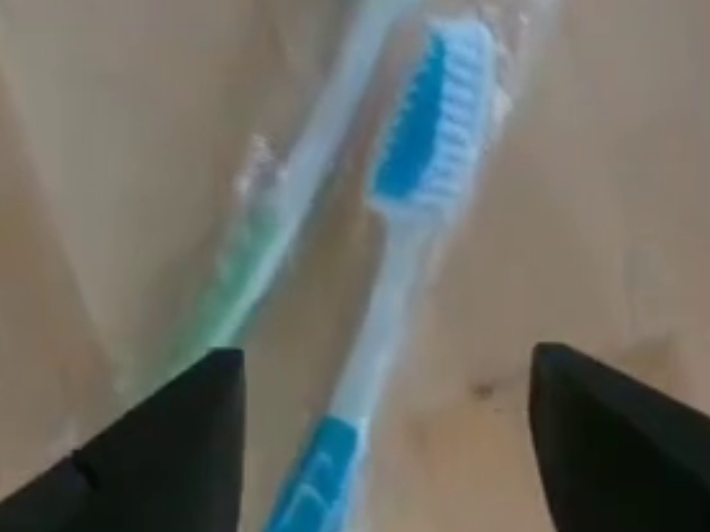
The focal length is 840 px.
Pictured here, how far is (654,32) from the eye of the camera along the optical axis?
131mm

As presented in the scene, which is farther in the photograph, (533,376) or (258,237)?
(258,237)

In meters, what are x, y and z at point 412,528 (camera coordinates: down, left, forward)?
(0.044, -0.010, 0.141)

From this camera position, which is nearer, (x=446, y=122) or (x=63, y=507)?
(x=63, y=507)

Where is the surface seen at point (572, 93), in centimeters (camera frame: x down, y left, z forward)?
(-2.7, -3.4, 13.2)

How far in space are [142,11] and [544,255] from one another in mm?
76

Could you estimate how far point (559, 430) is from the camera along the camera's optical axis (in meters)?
0.099

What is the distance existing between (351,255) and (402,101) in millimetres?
26

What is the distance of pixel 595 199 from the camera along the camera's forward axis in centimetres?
13.3

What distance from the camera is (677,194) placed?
0.435 feet

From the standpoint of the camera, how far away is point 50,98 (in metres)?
0.137

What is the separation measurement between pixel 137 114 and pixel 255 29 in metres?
0.024

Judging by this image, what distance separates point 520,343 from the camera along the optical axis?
136 millimetres

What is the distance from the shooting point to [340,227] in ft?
0.442

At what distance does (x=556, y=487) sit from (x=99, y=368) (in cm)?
7.9

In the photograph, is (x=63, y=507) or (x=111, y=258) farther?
(x=111, y=258)

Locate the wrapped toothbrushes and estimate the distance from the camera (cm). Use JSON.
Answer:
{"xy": [438, 140], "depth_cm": 12.7}

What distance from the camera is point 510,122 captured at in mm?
133
